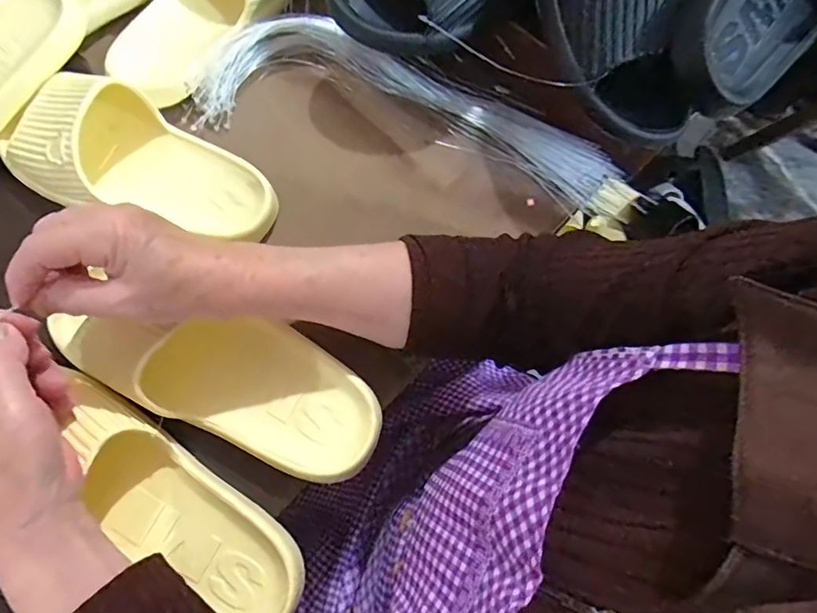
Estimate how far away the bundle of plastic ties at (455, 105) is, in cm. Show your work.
Edge pixels: (193, 99), (642, 197)
True size ≈ 40.9 cm
Apparent size = sqrt((642 - 193)^2 + (197 - 99)^2) = 460 px
Focal length ≈ 510 px
Depth = focal length * true size / apparent size = 510 * 40.9 / 460 = 45.3 cm
